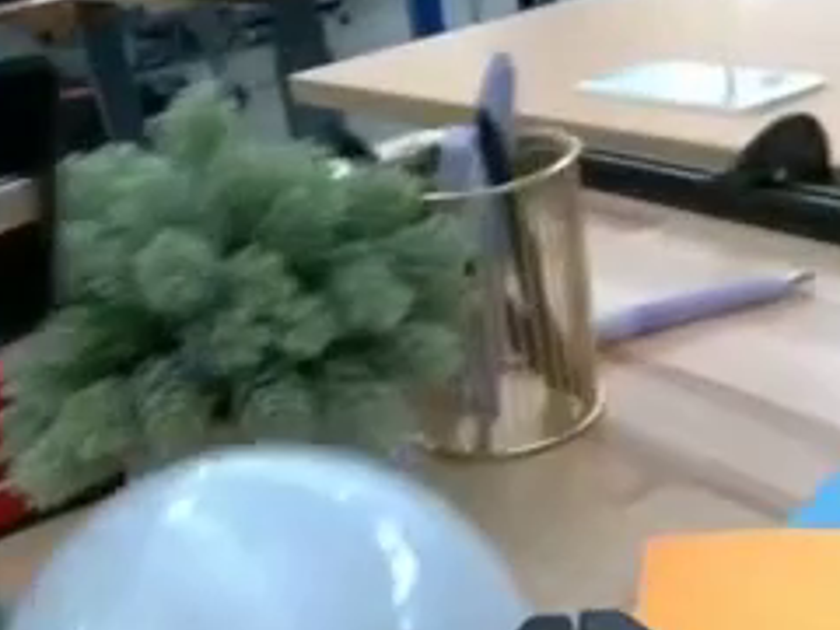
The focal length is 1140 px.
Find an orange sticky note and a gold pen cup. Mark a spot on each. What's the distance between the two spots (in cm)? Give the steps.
Orange sticky note: at (785, 607), depth ≈ 30.3 cm
Gold pen cup: at (523, 400), depth ≈ 41.8 cm
Offset in the image plane ≈ 9.1 cm
Depth offset = 41.8 - 30.3 = 11.5 cm
Total distance = √(offset in the image plane² + depth offset²) = √(9.1² + 11.5²) = 14.7 cm
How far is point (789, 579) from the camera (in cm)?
31.3
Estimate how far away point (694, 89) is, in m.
0.804
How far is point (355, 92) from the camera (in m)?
0.964
